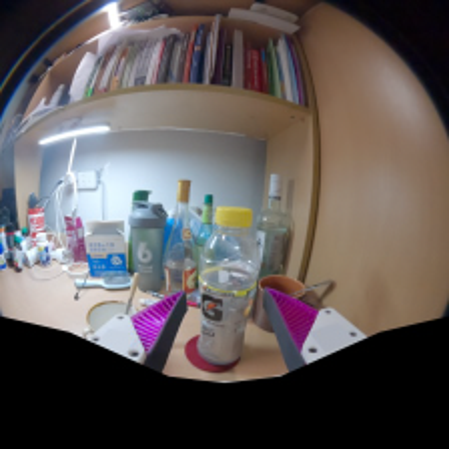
Prompt: A hand reaching in from which edge of the photo is less likely to knock the bright strip light at [93, 129], left or right?
[a] right
[b] left
Response: [a] right

Prompt: Sweeping your eyes across the image from right to left, which do you reach first, the bottle at [229, 263] or the bright strip light at [93, 129]?
[a] the bright strip light
[b] the bottle
Response: [b] the bottle

Prompt: If this photo were rotated 180 degrees, which would then sit nearer the bottom edge, the bright strip light at [93, 129] or the bottle at [229, 263]?
[a] the bright strip light
[b] the bottle
Response: [a] the bright strip light

Prompt: If a background remover erased everything farther away than the nearer of the bright strip light at [93, 129] and the bottle at [229, 263], would the bright strip light at [93, 129] be erased?
[a] no
[b] yes
Response: [b] yes

